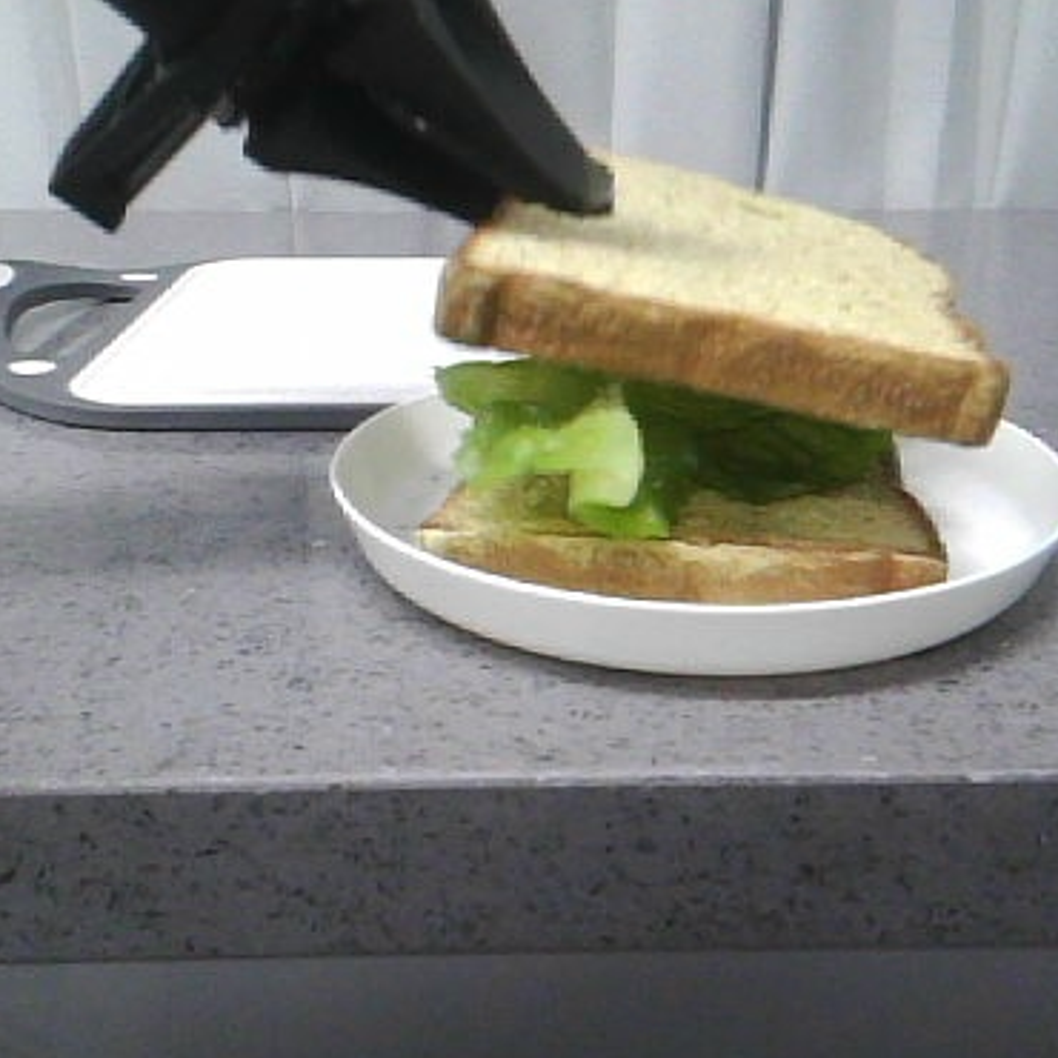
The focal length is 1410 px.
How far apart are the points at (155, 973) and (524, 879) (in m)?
0.088
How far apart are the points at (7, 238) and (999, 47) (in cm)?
61.3
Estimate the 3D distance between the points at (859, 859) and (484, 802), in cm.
7.3
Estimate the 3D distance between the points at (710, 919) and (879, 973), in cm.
5.6
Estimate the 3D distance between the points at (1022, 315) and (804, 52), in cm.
21.0
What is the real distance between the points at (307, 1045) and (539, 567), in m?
0.116
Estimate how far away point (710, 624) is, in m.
0.275
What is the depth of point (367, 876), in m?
0.267
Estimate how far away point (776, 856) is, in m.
0.267
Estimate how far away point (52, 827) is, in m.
0.261
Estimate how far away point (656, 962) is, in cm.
30.2
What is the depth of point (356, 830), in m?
0.263
